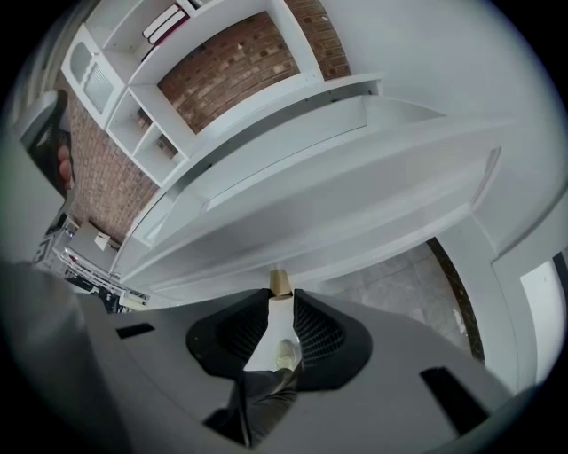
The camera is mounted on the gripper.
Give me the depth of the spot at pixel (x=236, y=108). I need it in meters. 0.565 meters.
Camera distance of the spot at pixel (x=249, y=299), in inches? 3.2 inches.
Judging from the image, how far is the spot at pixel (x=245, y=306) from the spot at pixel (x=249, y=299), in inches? 0.4 inches.
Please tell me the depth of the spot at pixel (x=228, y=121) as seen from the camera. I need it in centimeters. 61.0 centimeters.
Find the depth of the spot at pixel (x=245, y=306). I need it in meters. 0.072 meters.
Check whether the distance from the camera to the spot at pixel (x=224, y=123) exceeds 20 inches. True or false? True.
